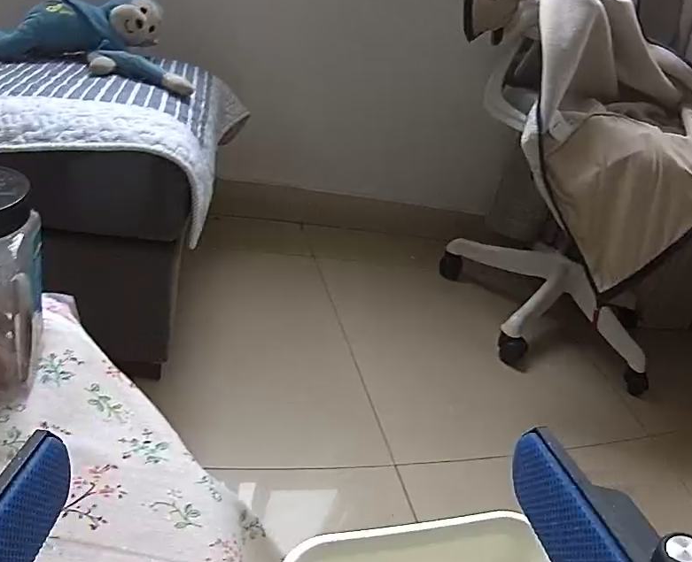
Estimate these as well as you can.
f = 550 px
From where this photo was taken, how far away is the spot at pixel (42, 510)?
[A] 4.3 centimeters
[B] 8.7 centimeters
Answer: [B]
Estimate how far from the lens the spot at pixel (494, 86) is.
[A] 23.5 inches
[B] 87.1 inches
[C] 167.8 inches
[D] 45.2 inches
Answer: [D]
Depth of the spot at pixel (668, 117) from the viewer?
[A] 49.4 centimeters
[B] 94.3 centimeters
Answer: [B]
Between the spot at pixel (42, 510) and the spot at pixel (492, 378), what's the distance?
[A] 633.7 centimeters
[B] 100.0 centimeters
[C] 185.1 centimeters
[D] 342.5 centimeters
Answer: [B]
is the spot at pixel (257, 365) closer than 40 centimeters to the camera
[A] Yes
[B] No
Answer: [B]
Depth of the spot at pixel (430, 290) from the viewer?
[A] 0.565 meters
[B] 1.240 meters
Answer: [B]
